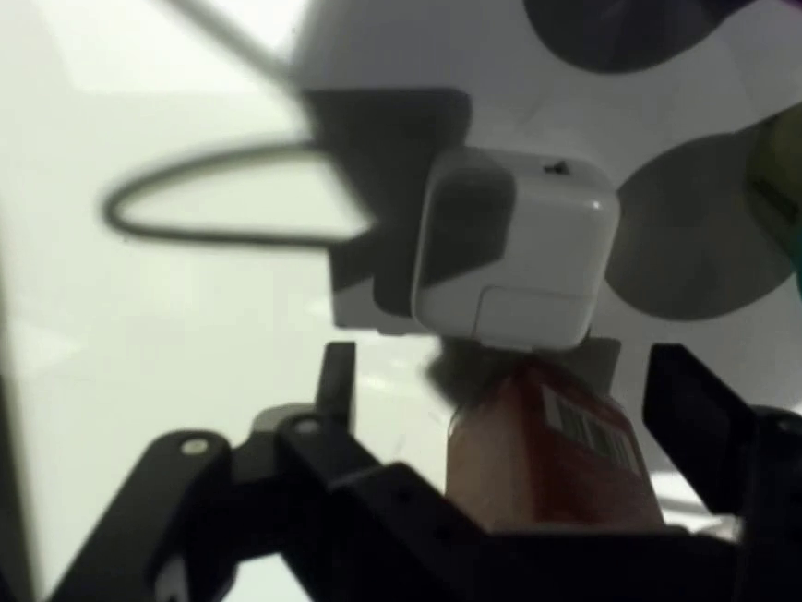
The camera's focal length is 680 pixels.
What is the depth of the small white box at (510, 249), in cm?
15.9
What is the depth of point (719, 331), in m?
0.196
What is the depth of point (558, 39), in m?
0.164
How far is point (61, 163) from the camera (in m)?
0.194
